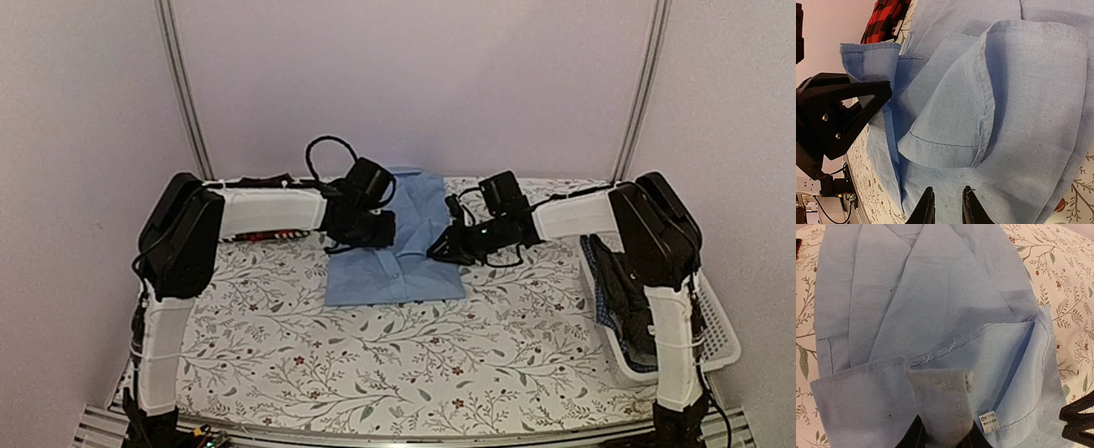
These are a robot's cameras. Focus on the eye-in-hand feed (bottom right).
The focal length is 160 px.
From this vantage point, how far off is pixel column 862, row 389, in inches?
4.7
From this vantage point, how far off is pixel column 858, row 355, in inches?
5.2
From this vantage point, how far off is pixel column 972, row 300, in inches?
6.0
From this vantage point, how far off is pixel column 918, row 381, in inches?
2.8
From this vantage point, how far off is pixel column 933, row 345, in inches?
5.6
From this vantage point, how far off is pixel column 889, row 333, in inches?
5.5
